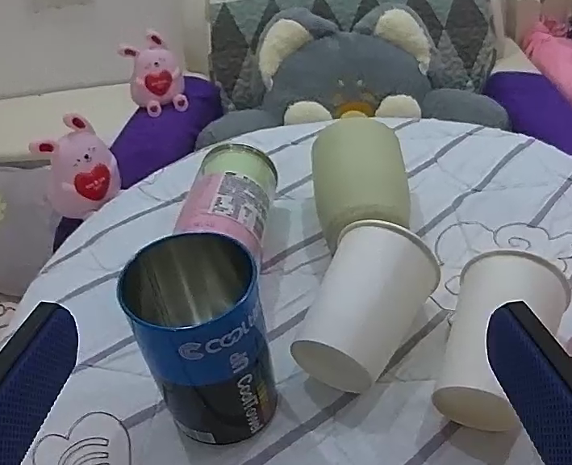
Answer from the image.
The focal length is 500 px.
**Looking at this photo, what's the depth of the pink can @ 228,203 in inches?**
13.5 inches.

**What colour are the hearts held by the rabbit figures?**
Red

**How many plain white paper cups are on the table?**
There are two plain white paper cups.

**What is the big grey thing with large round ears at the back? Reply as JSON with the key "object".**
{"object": "plush toy"}

